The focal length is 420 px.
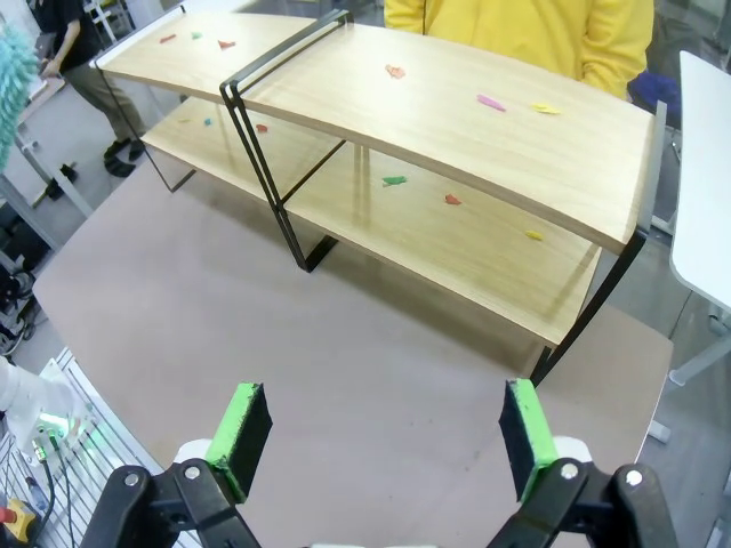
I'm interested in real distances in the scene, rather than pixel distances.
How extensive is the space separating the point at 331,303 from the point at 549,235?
31.3 cm

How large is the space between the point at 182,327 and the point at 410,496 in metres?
0.420

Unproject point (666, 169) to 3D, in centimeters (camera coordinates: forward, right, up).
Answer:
(157.2, 148.9, 56.8)

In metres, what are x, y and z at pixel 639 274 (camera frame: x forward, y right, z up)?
(1.402, 1.115, 0.049)

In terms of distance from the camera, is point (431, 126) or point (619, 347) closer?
point (431, 126)

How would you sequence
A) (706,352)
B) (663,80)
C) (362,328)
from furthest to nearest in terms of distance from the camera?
(663,80), (706,352), (362,328)

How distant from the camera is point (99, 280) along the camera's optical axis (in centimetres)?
69.3

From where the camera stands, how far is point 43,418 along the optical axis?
1.969 ft

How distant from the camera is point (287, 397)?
54.0 cm

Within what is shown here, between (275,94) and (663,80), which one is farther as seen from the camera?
(663,80)

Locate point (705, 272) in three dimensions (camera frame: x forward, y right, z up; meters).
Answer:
(0.538, 0.595, 0.025)

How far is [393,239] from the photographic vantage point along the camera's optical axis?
46.6cm

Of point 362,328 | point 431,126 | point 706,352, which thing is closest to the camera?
point 431,126

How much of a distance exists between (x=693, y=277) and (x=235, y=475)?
2.426 ft

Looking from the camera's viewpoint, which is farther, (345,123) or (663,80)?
(663,80)

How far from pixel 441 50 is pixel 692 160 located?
71.7 centimetres

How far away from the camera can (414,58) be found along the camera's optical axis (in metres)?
0.364

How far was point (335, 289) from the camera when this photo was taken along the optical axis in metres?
0.610

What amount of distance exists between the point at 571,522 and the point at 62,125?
352.5 centimetres

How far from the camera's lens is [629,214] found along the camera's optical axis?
0.797 feet

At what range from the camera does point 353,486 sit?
18.99 inches

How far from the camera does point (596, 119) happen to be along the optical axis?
0.293 m

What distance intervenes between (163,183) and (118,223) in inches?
5.10
